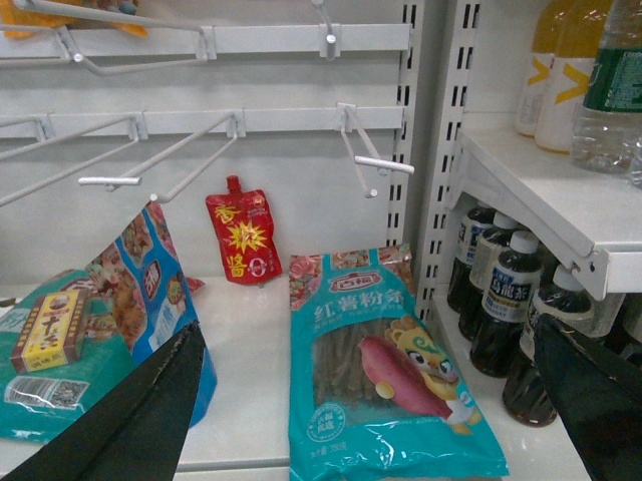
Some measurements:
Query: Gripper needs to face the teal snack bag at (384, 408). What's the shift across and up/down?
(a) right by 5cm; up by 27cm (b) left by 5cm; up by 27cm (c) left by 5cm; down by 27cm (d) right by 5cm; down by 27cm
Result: (d) right by 5cm; down by 27cm
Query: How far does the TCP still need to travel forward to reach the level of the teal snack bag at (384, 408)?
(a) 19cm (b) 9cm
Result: (a) 19cm
